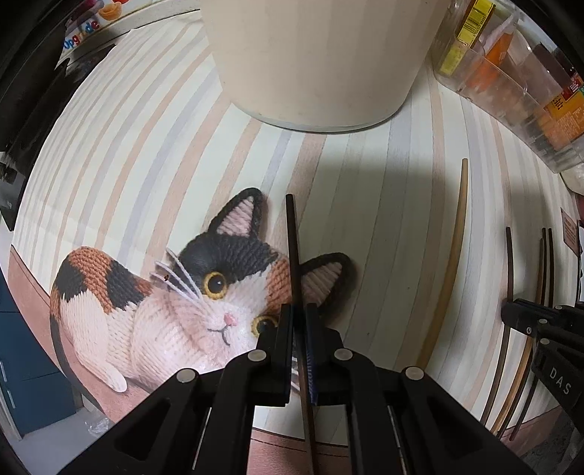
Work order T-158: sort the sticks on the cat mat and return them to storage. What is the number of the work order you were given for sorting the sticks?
T-158
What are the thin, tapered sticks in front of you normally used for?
They look like chopsticks, which are normally used for picking up and eating food.
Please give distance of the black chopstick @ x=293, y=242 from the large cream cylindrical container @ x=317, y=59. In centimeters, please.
Somewhere around 10.7 centimetres.
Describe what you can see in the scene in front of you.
Several thin sticks, dark and brown, lie on a striped mat printed with a calico cat. A large cream cylindrical container stands at the far side, with a clear holder of assorted items to its right. Black gripper parts are visible along the bottom and right edges.
